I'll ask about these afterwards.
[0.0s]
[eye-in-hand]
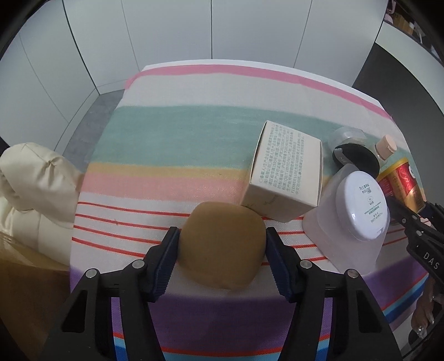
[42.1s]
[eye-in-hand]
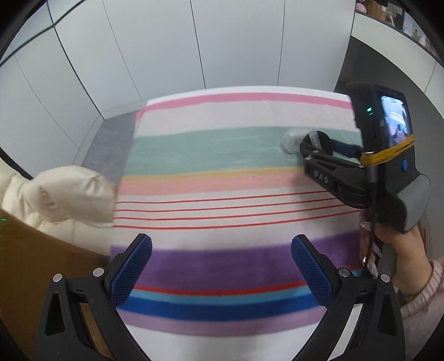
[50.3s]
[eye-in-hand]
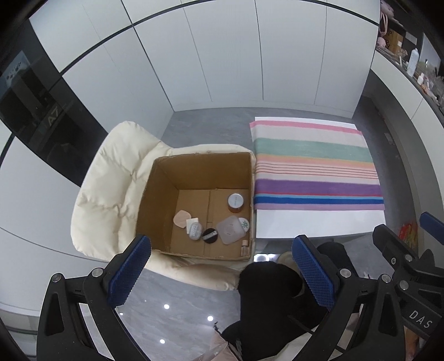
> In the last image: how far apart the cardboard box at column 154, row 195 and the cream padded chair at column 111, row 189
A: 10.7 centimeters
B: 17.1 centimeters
B
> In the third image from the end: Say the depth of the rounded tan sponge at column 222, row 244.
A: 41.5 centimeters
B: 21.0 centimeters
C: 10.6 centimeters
C
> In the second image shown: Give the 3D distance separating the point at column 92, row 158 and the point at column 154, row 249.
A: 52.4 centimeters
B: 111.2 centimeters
B
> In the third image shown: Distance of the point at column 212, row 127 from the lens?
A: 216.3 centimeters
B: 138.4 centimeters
B
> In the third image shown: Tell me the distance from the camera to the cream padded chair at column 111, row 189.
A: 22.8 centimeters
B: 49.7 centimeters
B
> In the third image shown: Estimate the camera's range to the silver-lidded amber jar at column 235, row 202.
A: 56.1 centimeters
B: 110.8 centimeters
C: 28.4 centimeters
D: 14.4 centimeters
A
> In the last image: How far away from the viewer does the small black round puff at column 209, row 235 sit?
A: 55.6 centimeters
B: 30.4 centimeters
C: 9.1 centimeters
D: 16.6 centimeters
A
